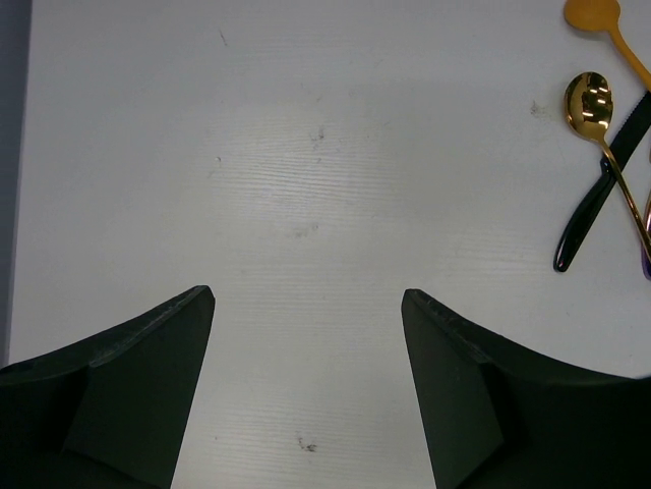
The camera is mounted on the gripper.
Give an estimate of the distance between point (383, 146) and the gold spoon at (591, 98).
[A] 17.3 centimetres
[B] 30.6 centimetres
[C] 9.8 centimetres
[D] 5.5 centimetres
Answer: A
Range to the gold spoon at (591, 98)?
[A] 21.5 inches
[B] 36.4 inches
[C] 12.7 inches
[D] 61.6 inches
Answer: C
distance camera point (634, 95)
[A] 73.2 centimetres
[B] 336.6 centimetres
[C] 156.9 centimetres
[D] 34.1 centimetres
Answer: D
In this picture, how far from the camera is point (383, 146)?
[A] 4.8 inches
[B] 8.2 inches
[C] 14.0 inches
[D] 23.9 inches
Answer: C
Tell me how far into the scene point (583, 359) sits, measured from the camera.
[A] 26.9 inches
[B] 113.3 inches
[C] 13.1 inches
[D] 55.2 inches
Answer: C
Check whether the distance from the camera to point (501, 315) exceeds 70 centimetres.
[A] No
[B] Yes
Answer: A
